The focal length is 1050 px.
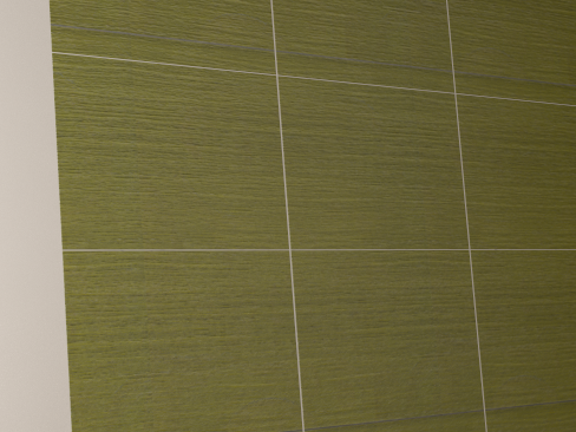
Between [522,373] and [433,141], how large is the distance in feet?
2.13

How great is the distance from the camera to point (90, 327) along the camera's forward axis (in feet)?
7.16

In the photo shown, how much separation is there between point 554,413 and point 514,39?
1.03 meters

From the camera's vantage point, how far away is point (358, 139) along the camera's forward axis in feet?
8.43

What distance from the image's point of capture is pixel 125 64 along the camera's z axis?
7.64ft

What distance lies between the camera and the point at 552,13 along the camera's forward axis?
9.70 feet

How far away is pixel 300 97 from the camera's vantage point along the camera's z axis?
2515 millimetres

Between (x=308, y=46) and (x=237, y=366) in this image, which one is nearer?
(x=237, y=366)

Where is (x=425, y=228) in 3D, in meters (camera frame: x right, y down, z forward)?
(0.35, 0.03, 2.62)

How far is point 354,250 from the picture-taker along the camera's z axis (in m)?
2.51

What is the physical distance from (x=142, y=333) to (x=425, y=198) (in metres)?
0.82

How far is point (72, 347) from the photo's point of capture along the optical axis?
2.16 meters

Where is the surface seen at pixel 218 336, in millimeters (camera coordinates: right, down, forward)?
(-150, 265, 2308)

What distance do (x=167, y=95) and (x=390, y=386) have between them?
0.85 meters

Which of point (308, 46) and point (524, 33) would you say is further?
point (524, 33)

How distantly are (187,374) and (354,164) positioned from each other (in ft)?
2.19

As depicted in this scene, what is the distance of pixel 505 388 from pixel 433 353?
9.5 inches

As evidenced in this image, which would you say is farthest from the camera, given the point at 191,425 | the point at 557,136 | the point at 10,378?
the point at 557,136

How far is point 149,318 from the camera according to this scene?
7.36 ft

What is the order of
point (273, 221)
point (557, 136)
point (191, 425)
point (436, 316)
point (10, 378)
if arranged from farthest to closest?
point (557, 136) > point (436, 316) > point (273, 221) > point (191, 425) > point (10, 378)

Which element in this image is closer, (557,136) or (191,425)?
(191,425)

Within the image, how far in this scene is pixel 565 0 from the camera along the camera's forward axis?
2.99 meters

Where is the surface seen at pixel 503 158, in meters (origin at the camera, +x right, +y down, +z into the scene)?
(0.58, -0.15, 2.77)
